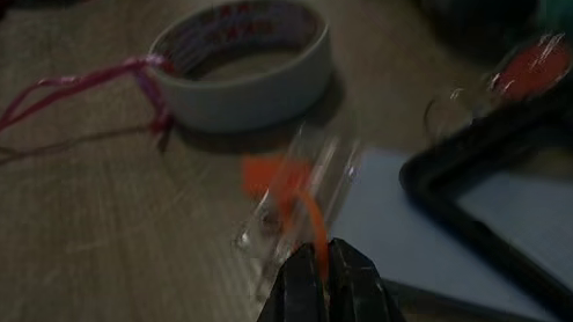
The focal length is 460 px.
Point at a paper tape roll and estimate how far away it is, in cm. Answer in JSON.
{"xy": [249, 26], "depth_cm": 24.9}
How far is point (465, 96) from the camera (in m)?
0.198
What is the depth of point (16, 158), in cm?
21.7
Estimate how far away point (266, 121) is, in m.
0.201
